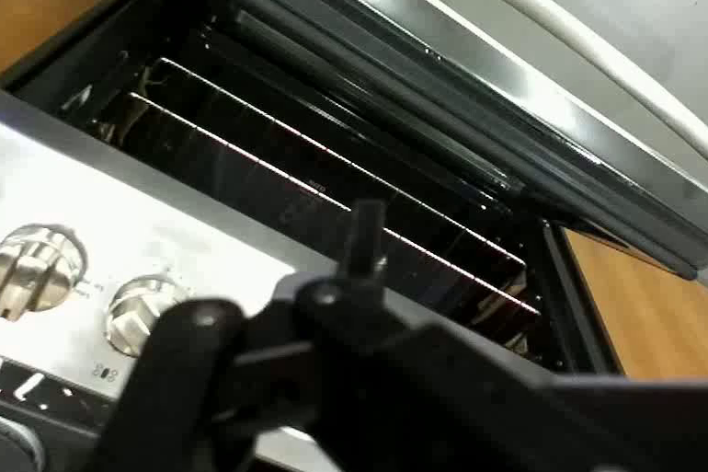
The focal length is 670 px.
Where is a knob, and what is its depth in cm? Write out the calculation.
Location: (35, 266)
Opposite edges: (23, 226), (49, 309)
Apparent span = √((49 − 23)² + (309 − 226)²) = 87 px
Physical span ≈ 5.3 cm
Depth = focal length × physical span ÷ apparent span = 670 × 5.3 ÷ 87 = 40.8 cm
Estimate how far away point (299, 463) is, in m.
0.482
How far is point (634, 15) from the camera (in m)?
1.356
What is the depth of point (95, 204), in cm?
39.8
